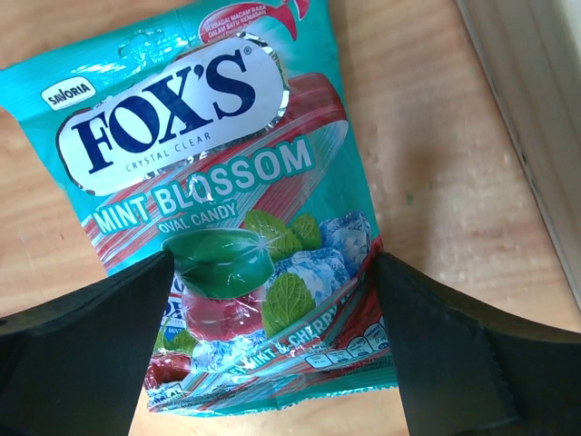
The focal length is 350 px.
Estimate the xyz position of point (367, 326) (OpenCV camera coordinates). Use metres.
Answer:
(0.030, 0.042, 0.133)

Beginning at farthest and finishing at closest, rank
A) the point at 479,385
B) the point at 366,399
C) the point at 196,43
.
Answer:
the point at 366,399 → the point at 196,43 → the point at 479,385

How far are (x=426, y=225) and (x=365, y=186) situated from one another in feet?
0.111

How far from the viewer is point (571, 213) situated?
127 mm

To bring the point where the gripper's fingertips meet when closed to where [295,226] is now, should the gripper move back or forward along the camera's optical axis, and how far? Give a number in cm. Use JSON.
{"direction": "back", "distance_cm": 2.2}

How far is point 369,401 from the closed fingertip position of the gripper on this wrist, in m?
0.089

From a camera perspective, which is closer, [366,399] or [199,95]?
[199,95]

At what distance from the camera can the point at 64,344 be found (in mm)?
78

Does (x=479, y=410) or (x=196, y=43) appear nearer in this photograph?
(x=479, y=410)

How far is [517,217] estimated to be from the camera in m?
0.136

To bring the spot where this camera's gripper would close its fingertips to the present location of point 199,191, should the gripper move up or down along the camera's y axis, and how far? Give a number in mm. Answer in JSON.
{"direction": "up", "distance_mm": 28}

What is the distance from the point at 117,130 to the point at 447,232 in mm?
133

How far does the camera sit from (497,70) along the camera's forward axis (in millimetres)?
120

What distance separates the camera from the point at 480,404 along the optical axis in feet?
0.231

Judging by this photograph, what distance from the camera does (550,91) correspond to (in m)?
0.118

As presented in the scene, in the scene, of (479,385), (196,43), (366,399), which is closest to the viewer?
(479,385)

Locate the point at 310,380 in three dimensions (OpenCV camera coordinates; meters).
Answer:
(0.009, 0.066, 0.141)

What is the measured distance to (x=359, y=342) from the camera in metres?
0.134

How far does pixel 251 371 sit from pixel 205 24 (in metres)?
0.127

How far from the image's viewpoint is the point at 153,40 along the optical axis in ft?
0.401

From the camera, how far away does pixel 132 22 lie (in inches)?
5.52

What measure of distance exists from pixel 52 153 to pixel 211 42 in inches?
3.10

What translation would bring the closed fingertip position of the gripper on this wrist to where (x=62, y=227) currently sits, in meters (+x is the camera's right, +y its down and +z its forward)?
(-0.107, -0.014, 0.026)

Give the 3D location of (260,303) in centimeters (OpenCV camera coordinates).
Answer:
(-1.0, 3.3, 13.1)

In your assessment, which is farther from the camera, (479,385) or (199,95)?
(199,95)

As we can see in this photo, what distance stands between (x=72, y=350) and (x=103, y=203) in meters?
0.071

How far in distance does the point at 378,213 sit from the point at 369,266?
2.5cm
